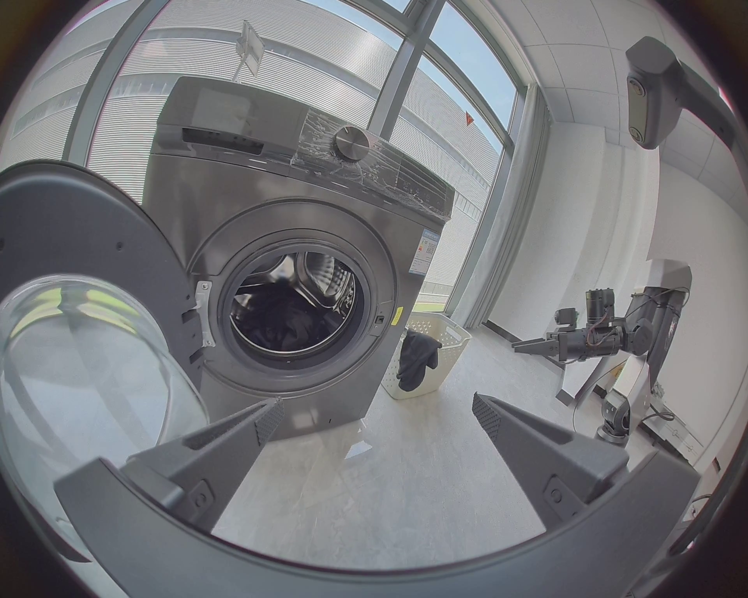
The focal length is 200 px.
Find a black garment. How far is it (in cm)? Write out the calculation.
Pixel: (417, 358)
Edge pixels: (399, 358), (437, 367)
Span in pixels = sqrt((437 - 399)^2 + (367 - 358)^2) = 39 px
True span ≈ 14.8 cm
Distance = focal length * true span / span in pixels = 200 * 14.8 / 39 = 75.9 cm
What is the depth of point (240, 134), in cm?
19.1
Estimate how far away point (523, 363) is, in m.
1.662
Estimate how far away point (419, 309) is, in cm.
195.9
